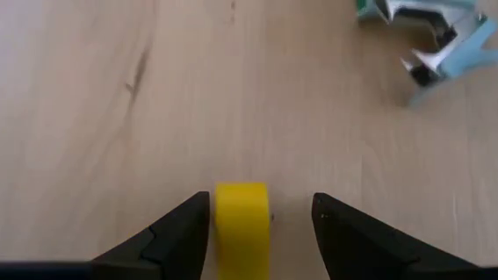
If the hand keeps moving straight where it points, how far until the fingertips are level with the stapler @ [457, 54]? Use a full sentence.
Moving straight along its axis, the tool tip reaches the level of the stapler @ [457, 54] after 0.019 metres.
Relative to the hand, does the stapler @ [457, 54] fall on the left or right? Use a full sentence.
In the photo, the stapler @ [457, 54] is found to the right of the gripper.
